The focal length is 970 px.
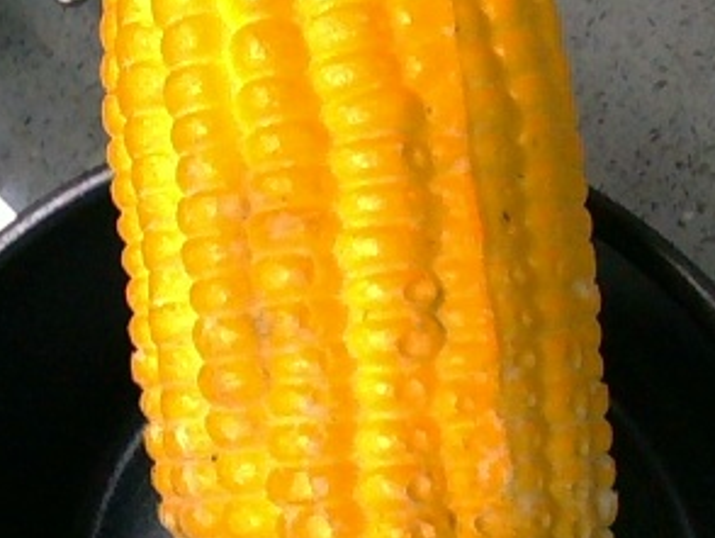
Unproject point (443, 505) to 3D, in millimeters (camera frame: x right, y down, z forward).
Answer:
(8, 21, 85)

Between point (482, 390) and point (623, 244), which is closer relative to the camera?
point (482, 390)

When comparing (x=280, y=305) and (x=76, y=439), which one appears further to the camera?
(x=76, y=439)

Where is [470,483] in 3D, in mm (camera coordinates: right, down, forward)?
(10, 19, 86)

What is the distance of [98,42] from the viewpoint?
0.269 m

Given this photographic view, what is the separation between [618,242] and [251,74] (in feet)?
0.238

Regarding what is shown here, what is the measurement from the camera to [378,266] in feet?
0.287

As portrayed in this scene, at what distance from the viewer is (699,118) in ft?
0.759

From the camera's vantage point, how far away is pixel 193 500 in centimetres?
9.2

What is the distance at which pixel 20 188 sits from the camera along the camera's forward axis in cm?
26.1

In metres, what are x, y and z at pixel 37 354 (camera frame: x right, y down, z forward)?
(-0.063, 0.017, 0.187)

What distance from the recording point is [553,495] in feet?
0.299

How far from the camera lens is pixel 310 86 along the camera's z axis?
91 mm

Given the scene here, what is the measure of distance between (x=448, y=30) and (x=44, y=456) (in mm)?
148

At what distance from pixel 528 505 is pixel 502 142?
3.3 cm

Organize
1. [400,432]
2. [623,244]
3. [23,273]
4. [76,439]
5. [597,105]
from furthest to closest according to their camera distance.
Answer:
[597,105] > [76,439] > [23,273] > [623,244] > [400,432]

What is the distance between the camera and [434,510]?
8.5cm

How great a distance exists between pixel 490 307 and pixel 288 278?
0.018 m

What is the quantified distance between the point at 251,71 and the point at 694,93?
168mm

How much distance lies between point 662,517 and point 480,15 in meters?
0.135

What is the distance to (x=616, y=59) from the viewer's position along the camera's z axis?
240 millimetres

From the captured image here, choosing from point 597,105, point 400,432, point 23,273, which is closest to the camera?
point 400,432

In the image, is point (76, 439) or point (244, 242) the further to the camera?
point (76, 439)
